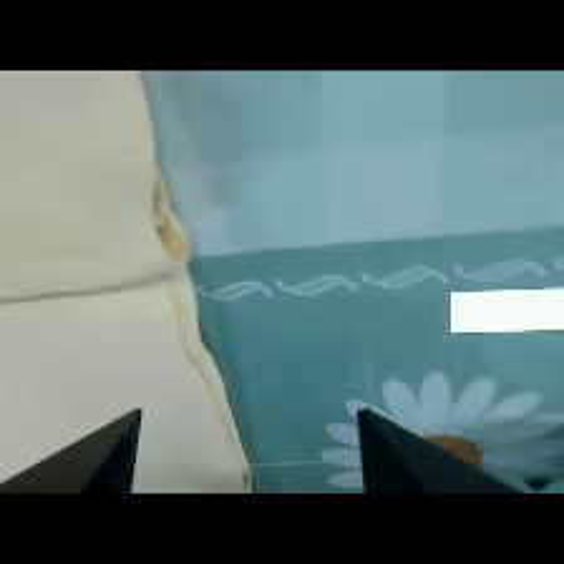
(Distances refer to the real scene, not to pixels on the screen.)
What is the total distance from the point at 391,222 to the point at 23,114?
0.505 ft

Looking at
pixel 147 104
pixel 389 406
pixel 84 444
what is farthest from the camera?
pixel 389 406

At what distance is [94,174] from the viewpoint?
242 mm

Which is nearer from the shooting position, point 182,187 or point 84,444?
point 84,444

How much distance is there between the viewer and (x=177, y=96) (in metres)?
0.216

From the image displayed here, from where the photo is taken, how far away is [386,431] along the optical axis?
17.4cm

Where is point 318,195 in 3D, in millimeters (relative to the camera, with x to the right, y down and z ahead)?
(30, -48, 235)

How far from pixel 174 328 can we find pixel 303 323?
0.065 metres

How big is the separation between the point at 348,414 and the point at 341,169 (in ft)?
0.472

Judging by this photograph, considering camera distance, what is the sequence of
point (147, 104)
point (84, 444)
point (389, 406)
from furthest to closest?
point (389, 406)
point (147, 104)
point (84, 444)

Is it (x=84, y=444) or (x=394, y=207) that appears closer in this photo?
(x=84, y=444)

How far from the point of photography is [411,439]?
0.167 metres

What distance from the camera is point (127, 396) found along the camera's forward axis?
1.085ft

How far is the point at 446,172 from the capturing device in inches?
8.74

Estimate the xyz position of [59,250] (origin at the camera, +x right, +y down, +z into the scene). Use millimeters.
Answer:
(-87, -29, 270)

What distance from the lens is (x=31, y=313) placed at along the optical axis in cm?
29.7

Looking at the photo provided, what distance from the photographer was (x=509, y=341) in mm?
270

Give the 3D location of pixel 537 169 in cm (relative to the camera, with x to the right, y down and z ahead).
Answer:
(11.0, -5.4, 21.8)

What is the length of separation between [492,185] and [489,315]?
66 millimetres

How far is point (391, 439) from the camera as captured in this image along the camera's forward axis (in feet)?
0.547

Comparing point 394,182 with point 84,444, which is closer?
point 84,444

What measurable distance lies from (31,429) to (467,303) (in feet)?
0.868
